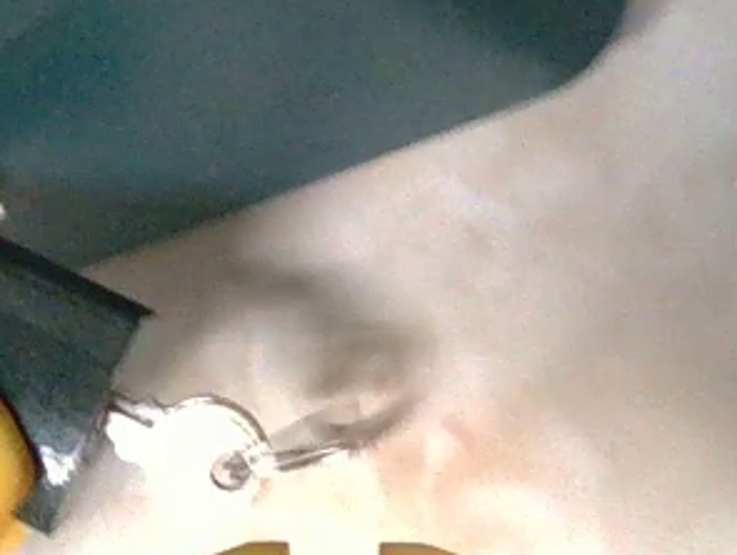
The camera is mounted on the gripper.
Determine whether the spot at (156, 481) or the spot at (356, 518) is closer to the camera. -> the spot at (356, 518)
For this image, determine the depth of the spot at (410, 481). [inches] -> approximately 5.5 in
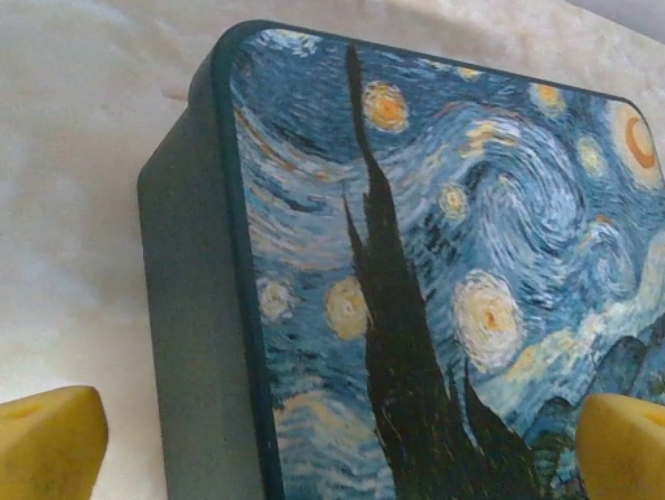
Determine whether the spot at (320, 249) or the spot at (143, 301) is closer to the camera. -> the spot at (320, 249)
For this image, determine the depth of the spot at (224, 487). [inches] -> approximately 4.1 in
